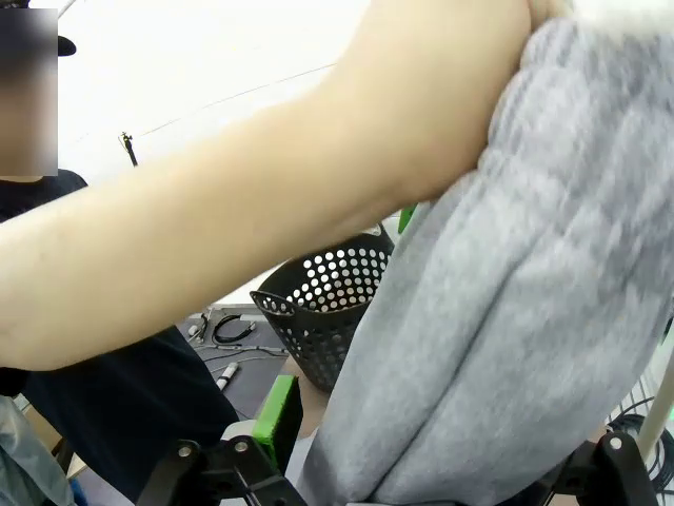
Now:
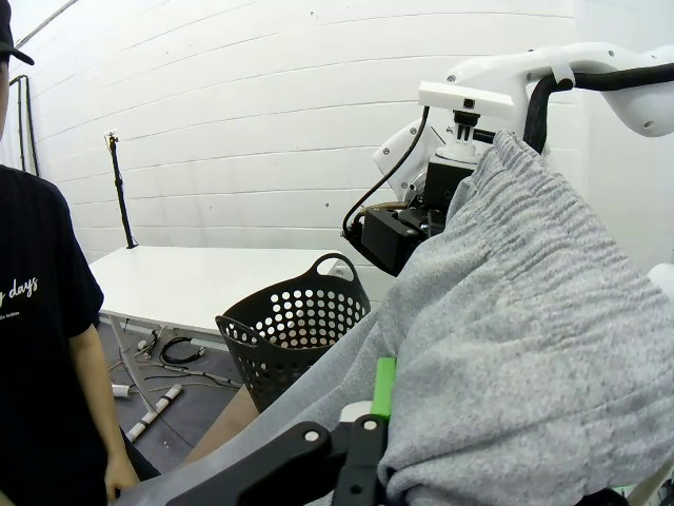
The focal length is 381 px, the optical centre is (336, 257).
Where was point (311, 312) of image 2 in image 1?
[345, 272]
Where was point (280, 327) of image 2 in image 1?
[318, 291]
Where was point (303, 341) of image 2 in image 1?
[343, 301]
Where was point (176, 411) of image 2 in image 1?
[234, 389]
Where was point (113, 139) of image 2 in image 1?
[127, 138]
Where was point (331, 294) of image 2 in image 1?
[362, 251]
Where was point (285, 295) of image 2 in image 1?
[318, 259]
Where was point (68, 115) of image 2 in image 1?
[79, 125]
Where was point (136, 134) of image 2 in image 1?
[146, 129]
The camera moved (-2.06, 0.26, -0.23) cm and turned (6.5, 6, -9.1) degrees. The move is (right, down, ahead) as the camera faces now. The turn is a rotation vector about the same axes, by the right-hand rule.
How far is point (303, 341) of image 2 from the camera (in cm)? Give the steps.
In image 1: (343, 301)
Lens distortion: small
With the camera's turn undone = (343, 301) rotated by (-6.5, -6, 9.1) degrees = (292, 343)
Disparity in x = 292 − 303 = -11 px
Pixels from centre = 292 − 336 = -44 px
Depth = (focal length × move right − pixels from centre × move ahead) / disparity = (381 × (-2.06) − (-44) × (-0.23)) / (-11) = (-784.86 − 10.12) / (-11) = -794.98 / (-11) = 72.3 cm
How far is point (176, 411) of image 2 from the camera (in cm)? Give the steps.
In image 1: (234, 389)
Lens distortion: too large to triangulate
Depth ≈ 182.0 cm
